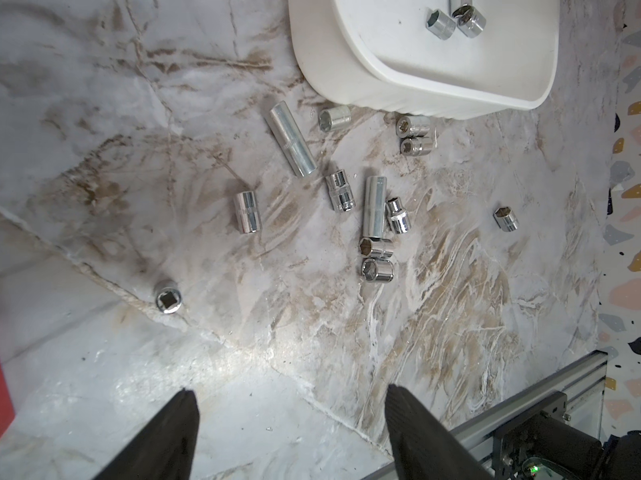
Which one is more in the foreground, the short socket at (168, 295) or the spot at (390, 366)? Reply in plain English.
Looks like the short socket at (168, 295).
How far back from the lens is the spot at (423, 444) in inches? Reply in plain English.
It's roughly 2.8 inches from the lens.
From where this photo was taken, how far away is the spot at (576, 172) in inches? Reply in plain English.
About 18.2 inches from the camera.
Find the distance between the spot at (16, 295) and the camera. Use inches. Reply in plain English.
Looks like 4.7 inches.
How far back from the lens is the spot at (265, 141) in inches? Reply in plain English.
It's 7.4 inches away.
